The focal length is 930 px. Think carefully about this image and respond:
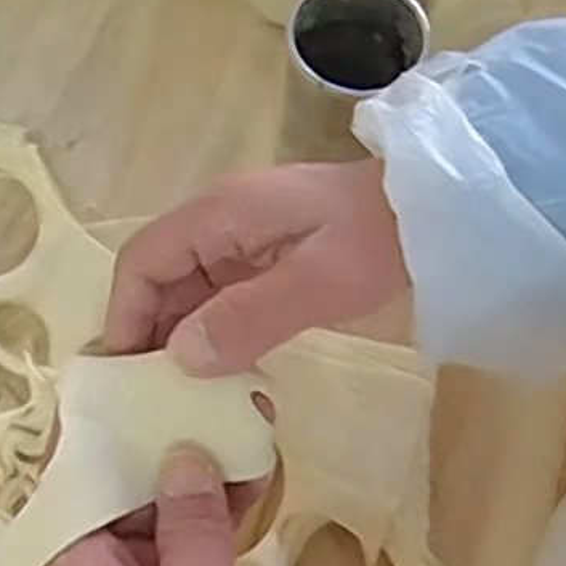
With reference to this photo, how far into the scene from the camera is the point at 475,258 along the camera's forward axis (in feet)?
0.987

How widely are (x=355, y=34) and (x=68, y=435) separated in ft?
0.932

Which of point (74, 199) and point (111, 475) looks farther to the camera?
point (74, 199)

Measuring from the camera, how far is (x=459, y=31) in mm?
584

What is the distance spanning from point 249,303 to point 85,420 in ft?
0.216

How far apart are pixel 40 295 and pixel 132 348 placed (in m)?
0.220

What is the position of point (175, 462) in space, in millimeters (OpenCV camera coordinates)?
(-35, 58, 312)

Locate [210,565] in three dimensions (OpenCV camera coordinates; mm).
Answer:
(-22, 83, 288)

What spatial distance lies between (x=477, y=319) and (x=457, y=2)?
13.28 inches

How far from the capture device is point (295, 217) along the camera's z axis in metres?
0.303

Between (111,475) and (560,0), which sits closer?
(111,475)

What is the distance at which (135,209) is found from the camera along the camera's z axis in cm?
57.2

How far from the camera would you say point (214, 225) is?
12.14 inches

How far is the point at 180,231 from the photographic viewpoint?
31.1cm

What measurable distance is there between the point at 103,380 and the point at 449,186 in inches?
5.08

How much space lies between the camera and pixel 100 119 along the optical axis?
58.4 cm

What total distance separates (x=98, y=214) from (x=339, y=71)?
17.0 cm

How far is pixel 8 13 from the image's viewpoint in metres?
0.597

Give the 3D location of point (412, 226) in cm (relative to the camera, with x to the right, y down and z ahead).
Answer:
(4.1, -1.8, 29.7)

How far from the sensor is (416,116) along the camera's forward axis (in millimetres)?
306
